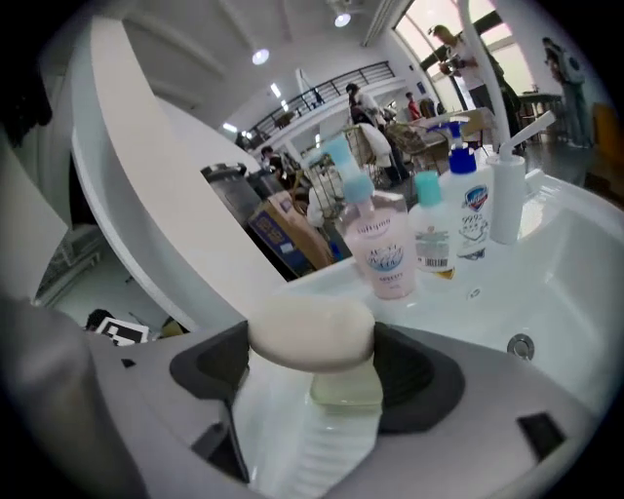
Prompt: What's the depth to the spot at (x=271, y=348) in centimetres? Digits only.
Response: 7.3

Prompt: Could you tell me how far apart the spot at (x=330, y=334) and the spot at (x=190, y=298) really are in centimetres? Digits only.
Response: 37.2

Prompt: What distance separates the spot at (x=190, y=254) from the camera in centimetres? Digits only.
Response: 25.6

Prompt: What distance is there between the spot at (x=290, y=326) and the spot at (x=379, y=352) in centimetres? Digits only.
Response: 5.3

Prompt: Would you say the spot at (x=190, y=298) is behind the spot at (x=290, y=326), depth-wise, from the camera's view? True or false?
Response: true

Prompt: camera to the spot at (x=379, y=352) distance pls
Measure in centimetres. Digits only.
Response: 6.9

Prompt: Which is farther away in this picture, the spot at (x=330, y=334) or the spot at (x=292, y=138)?
Response: spot at (x=292, y=138)

